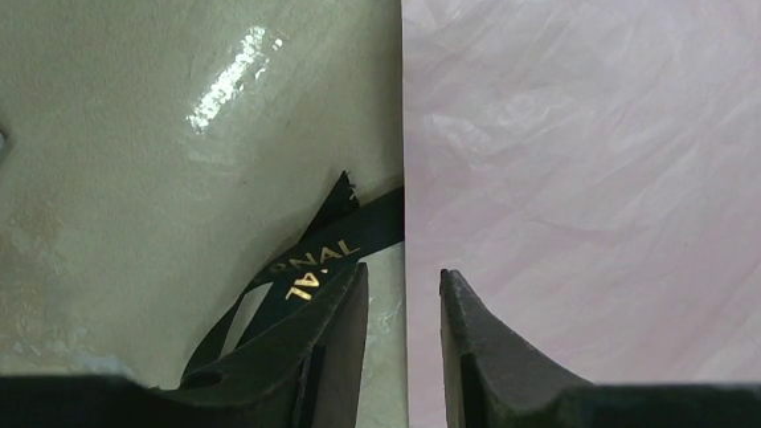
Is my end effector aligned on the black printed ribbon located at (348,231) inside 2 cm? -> No
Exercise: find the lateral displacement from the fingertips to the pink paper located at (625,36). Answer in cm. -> 7.8 cm to the right
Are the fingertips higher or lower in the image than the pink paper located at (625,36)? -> Lower
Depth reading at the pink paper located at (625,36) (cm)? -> ~18.4 cm
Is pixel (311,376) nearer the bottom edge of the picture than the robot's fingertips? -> Yes
